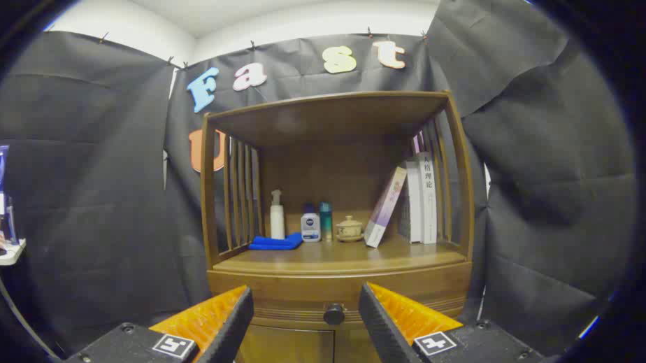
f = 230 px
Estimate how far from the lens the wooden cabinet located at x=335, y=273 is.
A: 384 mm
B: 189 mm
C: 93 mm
A
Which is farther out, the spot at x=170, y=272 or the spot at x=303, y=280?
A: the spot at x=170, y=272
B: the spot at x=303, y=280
A
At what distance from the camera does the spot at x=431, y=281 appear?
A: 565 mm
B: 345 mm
B
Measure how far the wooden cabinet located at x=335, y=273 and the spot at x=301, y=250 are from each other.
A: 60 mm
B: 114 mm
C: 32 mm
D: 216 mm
D
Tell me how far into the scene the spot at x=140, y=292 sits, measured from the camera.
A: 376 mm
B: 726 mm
B
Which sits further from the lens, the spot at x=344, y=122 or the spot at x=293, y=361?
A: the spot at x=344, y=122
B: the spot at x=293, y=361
A
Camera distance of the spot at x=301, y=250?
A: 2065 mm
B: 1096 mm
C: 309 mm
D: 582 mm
D
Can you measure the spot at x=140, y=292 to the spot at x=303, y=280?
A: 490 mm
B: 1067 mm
B
